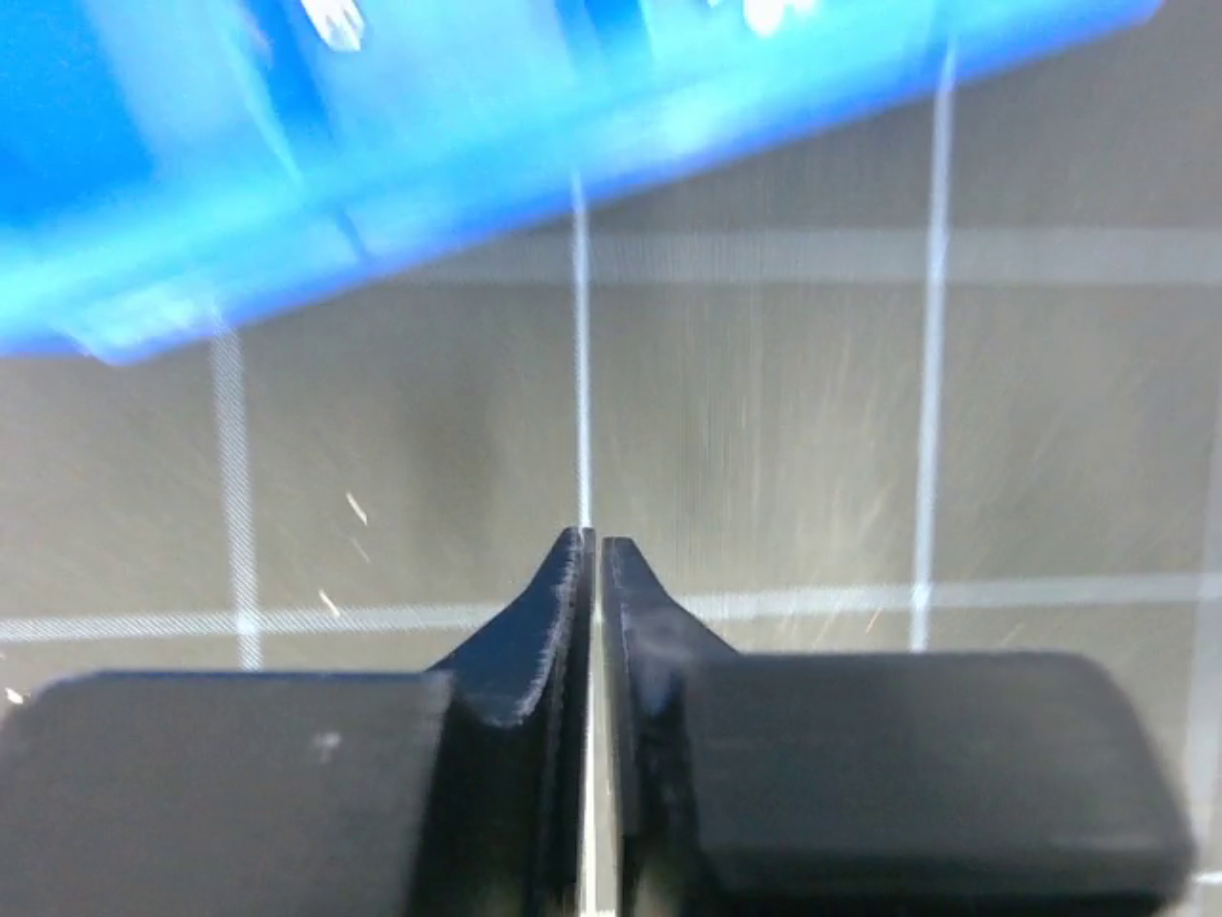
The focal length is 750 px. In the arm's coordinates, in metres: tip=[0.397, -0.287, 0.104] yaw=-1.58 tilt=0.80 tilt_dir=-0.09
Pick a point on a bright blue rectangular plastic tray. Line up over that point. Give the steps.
Bright blue rectangular plastic tray: pixel (308, 180)
Going straight down, the gripper lands at: (575, 500)
Offset right in the picture: about -0.052 m
Offset up in the picture: about 0.070 m
Picture right, in the arm's axes = (cos(yaw), sin(yaw)) = (cos(-1.58), sin(-1.58)) = (-0.009, -1.000)
Picture up, in the arm's axes = (-sin(yaw), cos(yaw)) = (1.000, -0.009)
Move = offset right * picture right + offset up * picture up = -0.052 * (-0.009, -1.000) + 0.070 * (1.000, -0.009) = (0.070, 0.051) m
New position = tip + move = (0.397, -0.287) + (0.070, 0.051) = (0.467, -0.236) m
Distance to move = sqrt(0.070^2 + 0.051^2) = 0.087 m
Already lined up (within 0.02 m)? 0.087 >= 0.02, so no
